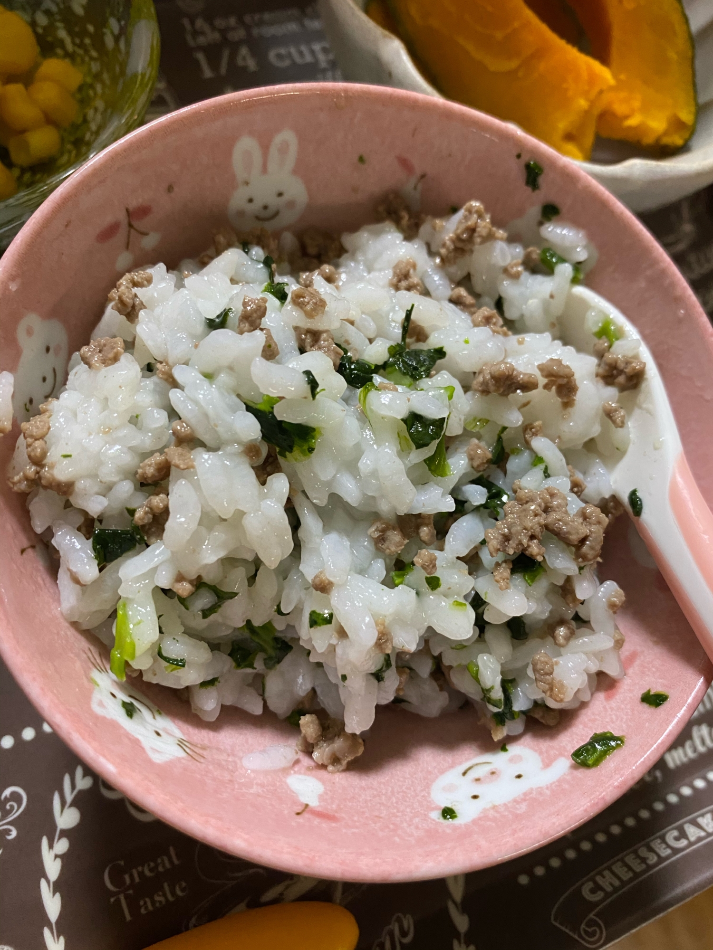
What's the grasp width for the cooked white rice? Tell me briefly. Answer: Width-wise, the cooked white rice comes in at 0.096 m.
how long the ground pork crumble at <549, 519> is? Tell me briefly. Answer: The estimated length of the ground pork crumble at <549, 519> is 0.020 m.
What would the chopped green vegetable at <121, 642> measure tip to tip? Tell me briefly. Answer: Judging from the image, the chopped green vegetable at <121, 642> is about 0.013 m long.
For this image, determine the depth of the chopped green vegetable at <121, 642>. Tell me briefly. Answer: The distance between the lens and the chopped green vegetable at <121, 642> is 0.154 m.
